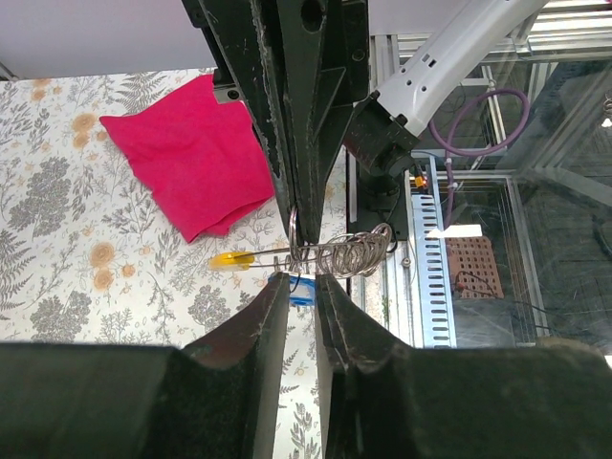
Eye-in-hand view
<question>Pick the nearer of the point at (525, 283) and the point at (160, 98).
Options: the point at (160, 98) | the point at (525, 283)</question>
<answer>the point at (525, 283)</answer>
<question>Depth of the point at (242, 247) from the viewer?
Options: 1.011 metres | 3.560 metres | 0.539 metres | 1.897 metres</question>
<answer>0.539 metres</answer>
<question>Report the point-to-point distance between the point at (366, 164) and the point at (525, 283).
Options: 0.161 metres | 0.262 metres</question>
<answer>0.262 metres</answer>
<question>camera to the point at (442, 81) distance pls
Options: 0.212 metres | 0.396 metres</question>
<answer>0.396 metres</answer>
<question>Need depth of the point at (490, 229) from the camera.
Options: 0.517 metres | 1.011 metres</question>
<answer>0.517 metres</answer>
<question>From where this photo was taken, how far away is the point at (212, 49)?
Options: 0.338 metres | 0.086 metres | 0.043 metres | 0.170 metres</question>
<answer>0.170 metres</answer>
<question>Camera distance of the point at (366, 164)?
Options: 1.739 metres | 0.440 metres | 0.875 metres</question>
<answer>0.440 metres</answer>
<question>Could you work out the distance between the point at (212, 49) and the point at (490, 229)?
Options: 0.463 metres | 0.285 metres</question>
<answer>0.463 metres</answer>
